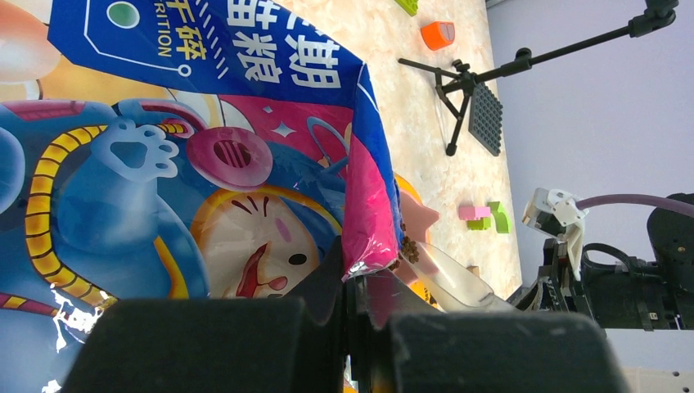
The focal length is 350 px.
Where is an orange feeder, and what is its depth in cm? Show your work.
Pixel: (437, 32)
Endpoints: (435, 22), (443, 47)
Size in pixels = sqrt((443 - 435)**2 + (47 - 22)**2) = 26 px
True size ~ 4.2 cm
Depth = focal length * true size / size in pixels = 350 * 4.2 / 26 = 56.5 cm
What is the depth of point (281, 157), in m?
0.180
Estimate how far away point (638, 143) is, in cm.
70.8
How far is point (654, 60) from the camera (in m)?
0.674
